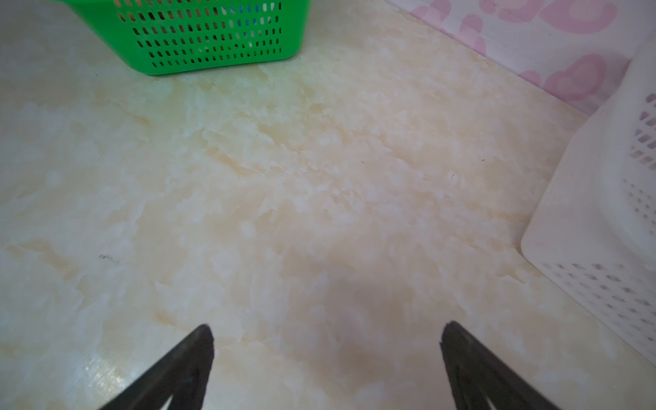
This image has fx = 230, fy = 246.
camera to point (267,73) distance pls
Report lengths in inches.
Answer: 10.8 in
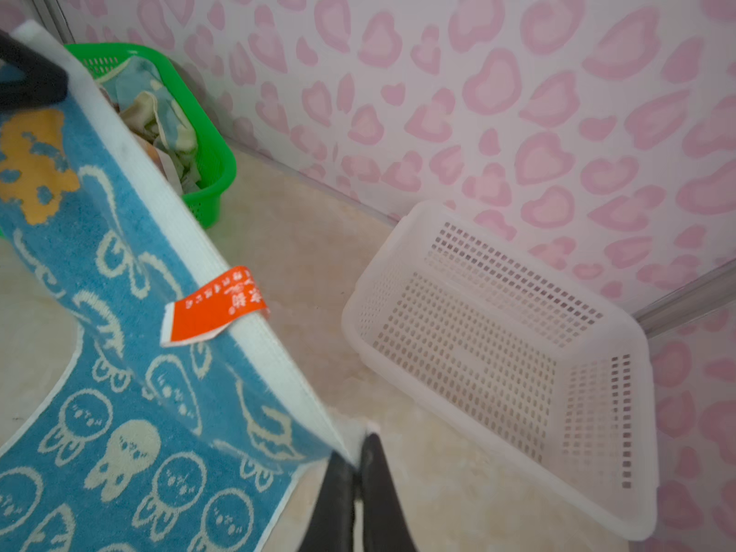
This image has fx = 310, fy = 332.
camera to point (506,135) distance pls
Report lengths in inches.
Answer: 17.3 in
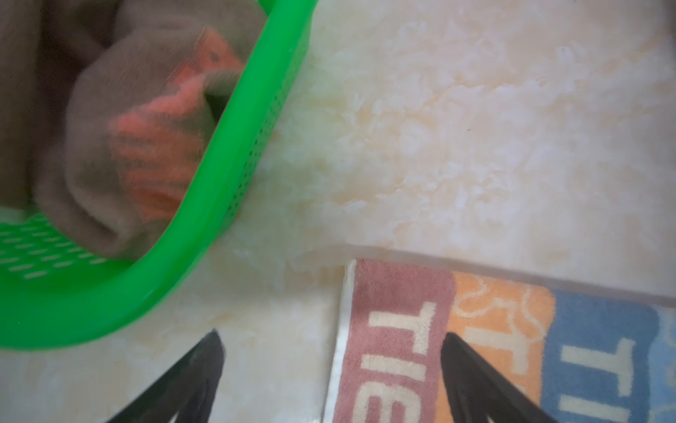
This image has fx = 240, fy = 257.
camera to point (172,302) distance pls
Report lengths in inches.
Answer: 6.8 in
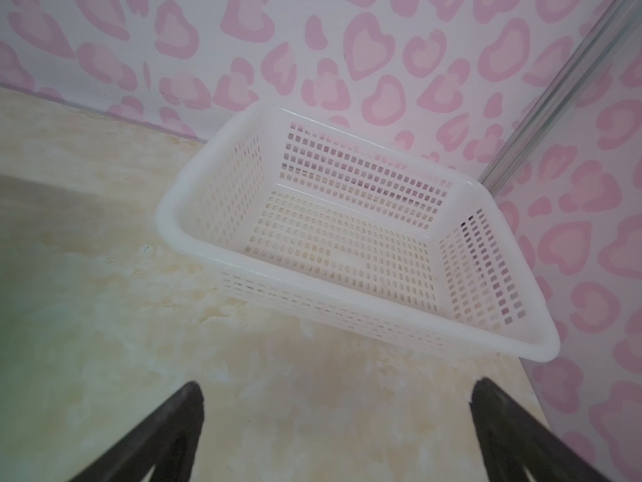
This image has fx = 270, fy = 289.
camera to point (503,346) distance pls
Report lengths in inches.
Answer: 8.0 in
